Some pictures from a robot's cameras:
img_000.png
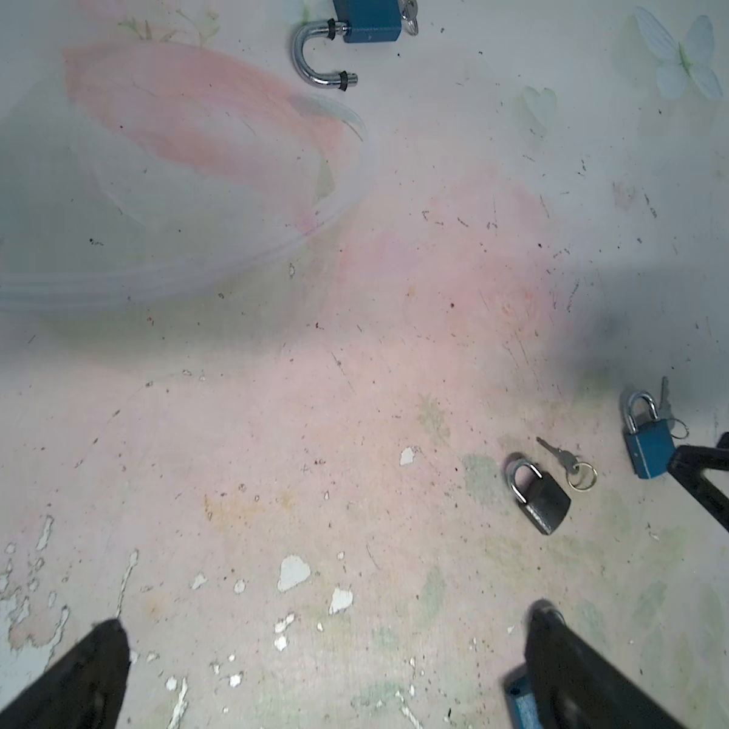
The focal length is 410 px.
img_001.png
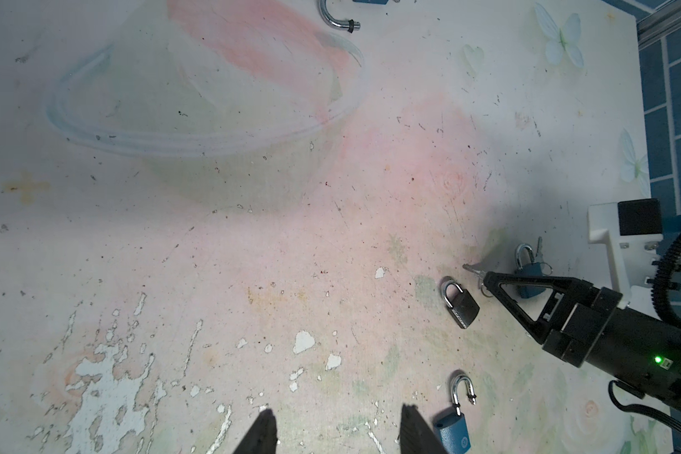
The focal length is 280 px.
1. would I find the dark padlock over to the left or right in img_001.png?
right
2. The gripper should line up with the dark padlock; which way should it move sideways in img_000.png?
right
